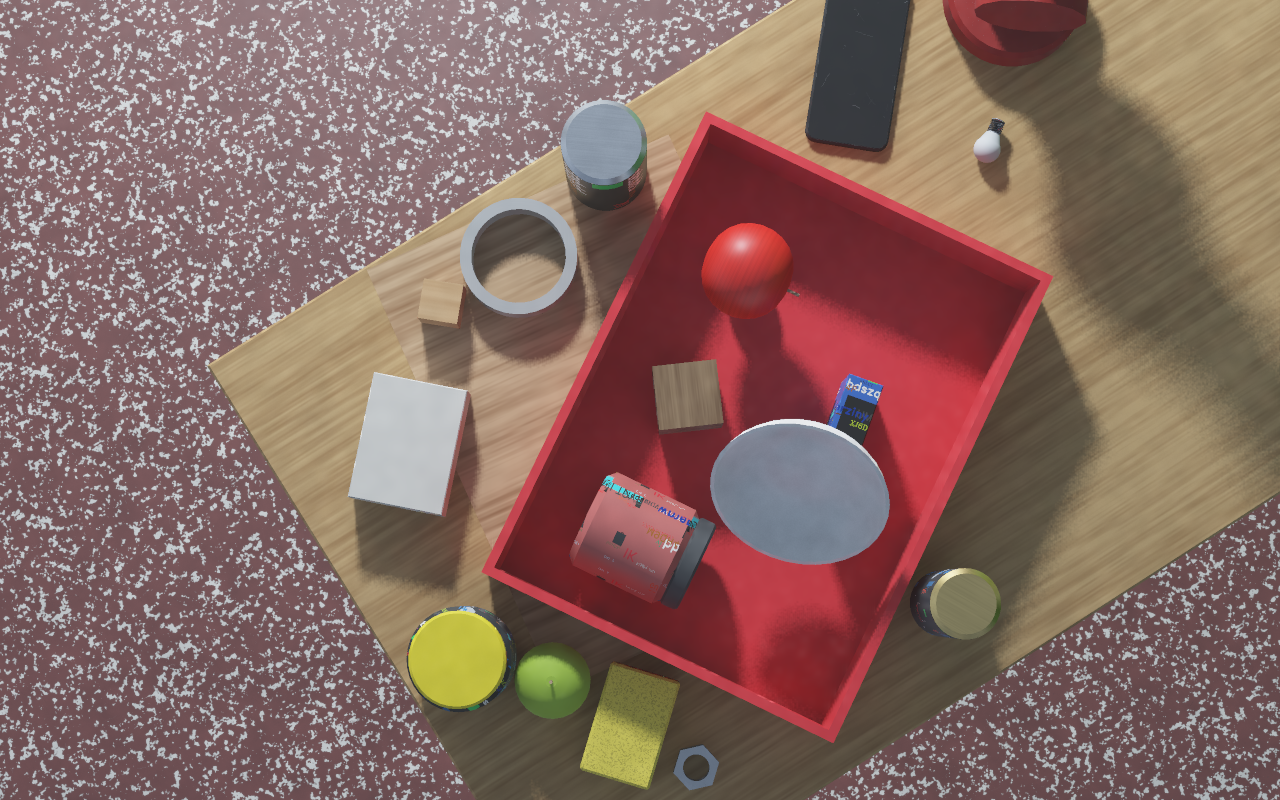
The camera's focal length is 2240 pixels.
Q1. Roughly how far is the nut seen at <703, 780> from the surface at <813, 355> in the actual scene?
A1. Around 0.35 m, point to point.

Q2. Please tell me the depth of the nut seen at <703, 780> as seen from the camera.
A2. It's roughly 1.77 m from the lens.

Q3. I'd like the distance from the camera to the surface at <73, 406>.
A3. Its depth is about 2.73 m.

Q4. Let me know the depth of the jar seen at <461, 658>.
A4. Its depth is about 1.69 m.

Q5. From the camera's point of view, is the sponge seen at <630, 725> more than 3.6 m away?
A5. No

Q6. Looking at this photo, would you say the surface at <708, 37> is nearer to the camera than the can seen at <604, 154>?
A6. No

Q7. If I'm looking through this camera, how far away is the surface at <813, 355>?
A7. Roughly 1.81 m from the viewpoint.

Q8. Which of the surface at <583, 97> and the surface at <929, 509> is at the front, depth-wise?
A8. Pretty sure it's the surface at <929, 509>.

